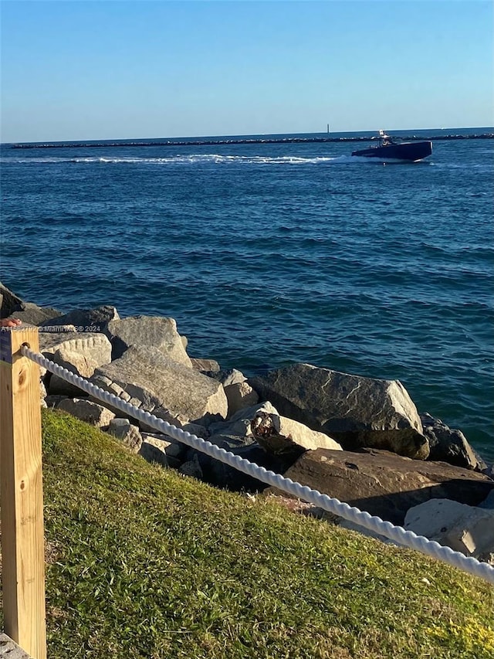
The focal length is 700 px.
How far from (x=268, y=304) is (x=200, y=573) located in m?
13.4

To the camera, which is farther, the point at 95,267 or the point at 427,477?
the point at 95,267

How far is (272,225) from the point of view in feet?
95.3

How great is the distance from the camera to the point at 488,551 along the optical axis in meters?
5.53

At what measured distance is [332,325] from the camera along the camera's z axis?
1566cm

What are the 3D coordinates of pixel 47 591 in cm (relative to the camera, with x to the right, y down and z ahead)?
(-107, 141, 379)

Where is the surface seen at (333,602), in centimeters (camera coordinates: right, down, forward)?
(48, 150, 387)

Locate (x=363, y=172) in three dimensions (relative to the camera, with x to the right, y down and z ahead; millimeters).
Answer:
(9847, -13194, 59312)

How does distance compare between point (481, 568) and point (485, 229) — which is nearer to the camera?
point (481, 568)

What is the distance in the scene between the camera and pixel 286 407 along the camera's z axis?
952cm

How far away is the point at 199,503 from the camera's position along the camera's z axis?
4.97m

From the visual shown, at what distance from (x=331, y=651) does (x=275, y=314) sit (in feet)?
43.4

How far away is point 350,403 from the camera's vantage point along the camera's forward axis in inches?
351

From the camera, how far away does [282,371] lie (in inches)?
393

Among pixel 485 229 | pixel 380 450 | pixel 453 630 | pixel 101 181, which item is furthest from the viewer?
pixel 101 181

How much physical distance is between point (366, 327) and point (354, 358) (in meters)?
2.02

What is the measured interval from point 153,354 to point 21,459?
691 cm

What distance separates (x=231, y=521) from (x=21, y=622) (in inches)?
76.7

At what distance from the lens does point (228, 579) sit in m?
3.99

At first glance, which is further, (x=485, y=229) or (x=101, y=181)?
(x=101, y=181)

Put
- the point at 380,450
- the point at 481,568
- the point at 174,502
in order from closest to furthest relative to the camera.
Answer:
the point at 481,568 < the point at 174,502 < the point at 380,450

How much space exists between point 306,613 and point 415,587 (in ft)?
2.69
